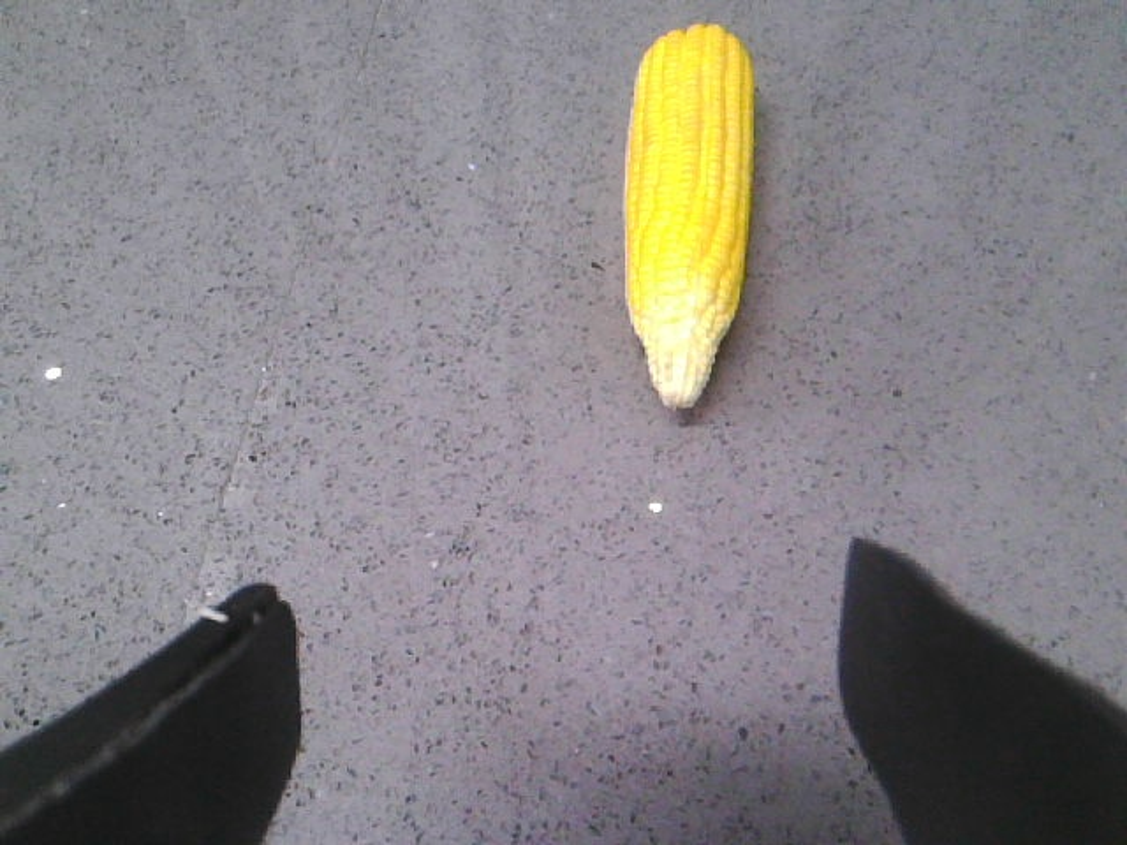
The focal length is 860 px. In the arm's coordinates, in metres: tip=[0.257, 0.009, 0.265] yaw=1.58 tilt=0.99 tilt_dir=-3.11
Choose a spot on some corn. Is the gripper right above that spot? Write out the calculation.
Corn: at (694, 87)
Going straight down, the gripper lands at: (598, 842)
Gap right in the image ≈ 0.047 m
Gap up in the image ≈ 0.261 m
Image right, in the arm's axes = (cos(yaw), sin(yaw)) = (cos(1.58), sin(1.58)) = (-0.009, 1.000)
Image up, in the arm's axes = (-sin(yaw), cos(yaw)) = (-1.000, -0.009)
Move = gap right × image right + gap up × image up = 0.047 × (-0.009, 1.000) + 0.261 × (-1.000, -0.009) = (-0.261, 0.045) m
Goal = tip + move = (0.257, 0.009) + (-0.261, 0.045) = (-0.004, 0.054) m
Length of the move = √((-0.261)² + 0.045²) = 0.265 m
Lined up (within 0.02 m)? 0.265 ≥ 0.02, so no
